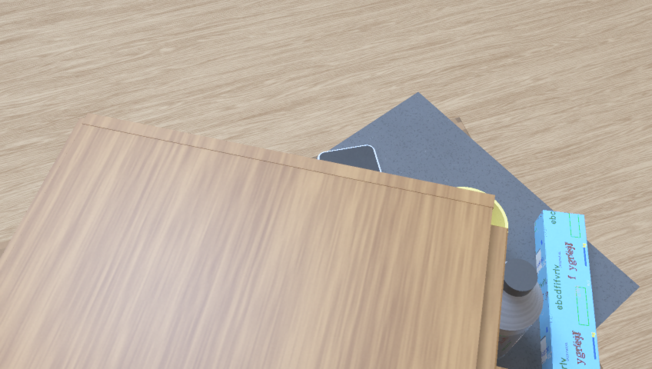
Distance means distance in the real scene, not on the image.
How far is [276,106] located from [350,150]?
3.474 feet

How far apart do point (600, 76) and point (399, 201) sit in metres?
1.75

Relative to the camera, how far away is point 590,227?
159.1 centimetres

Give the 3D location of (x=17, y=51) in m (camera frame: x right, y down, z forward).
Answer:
(-0.953, -0.409, 1.891)

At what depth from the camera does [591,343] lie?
0.61 m

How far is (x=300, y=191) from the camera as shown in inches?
13.69

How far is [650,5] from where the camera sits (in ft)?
6.68

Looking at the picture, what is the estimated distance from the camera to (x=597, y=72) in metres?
1.88

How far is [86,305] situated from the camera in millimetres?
310

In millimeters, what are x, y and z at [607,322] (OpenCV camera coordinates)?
(671, 328, 1458)

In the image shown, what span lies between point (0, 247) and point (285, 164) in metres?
0.49

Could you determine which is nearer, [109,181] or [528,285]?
[109,181]

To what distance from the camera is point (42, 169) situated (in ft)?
5.46

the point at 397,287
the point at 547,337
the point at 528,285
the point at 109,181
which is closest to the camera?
the point at 397,287

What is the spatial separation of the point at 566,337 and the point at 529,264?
5.36 inches

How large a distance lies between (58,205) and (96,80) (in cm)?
162.1

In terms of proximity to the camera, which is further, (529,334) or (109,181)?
(529,334)

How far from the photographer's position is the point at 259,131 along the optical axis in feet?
5.72

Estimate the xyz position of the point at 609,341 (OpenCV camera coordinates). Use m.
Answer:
(0.663, 0.368, 1.433)

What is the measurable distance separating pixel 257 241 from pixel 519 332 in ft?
1.06

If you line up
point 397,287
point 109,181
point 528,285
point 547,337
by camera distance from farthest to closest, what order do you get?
point 547,337 > point 528,285 > point 109,181 > point 397,287

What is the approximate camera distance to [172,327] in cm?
30.5
